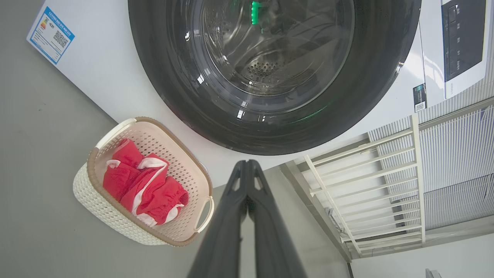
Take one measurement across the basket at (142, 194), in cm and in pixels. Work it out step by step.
True span ≈ 25.8 cm
Edge pixels: (113, 228), (184, 146)
Span in pixels = sqrt((184 - 113)^2 + (228 - 146)^2) = 108 px
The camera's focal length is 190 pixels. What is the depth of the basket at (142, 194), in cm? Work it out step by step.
Distance = focal length * true span / span in pixels = 190 * 25.8 / 108 = 45.4 cm
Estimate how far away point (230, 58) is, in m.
0.442
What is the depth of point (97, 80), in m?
0.446
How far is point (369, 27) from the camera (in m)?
0.318
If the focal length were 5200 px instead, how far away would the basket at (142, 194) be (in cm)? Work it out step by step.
Distance = focal length * true span / span in pixels = 5200 * 25.8 / 108 = 1242.2 cm
